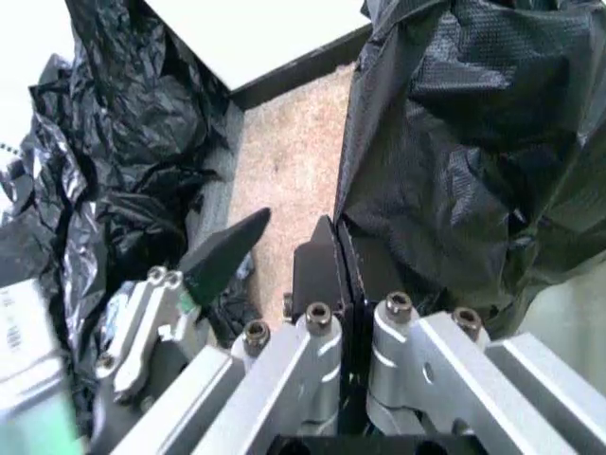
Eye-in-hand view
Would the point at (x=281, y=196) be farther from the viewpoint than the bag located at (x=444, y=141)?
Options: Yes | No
Yes
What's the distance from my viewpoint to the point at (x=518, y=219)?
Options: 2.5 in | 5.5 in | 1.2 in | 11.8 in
5.5 in
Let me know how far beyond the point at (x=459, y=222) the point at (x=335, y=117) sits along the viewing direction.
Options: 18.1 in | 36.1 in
18.1 in
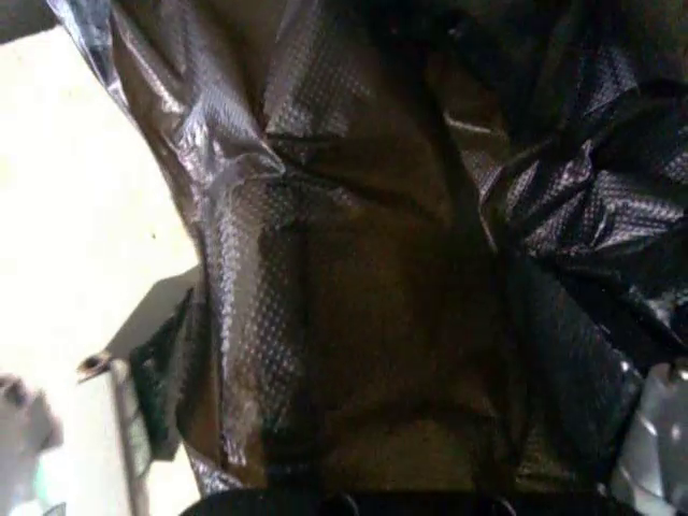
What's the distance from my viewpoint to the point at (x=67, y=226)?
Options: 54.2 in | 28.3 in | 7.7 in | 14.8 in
14.8 in
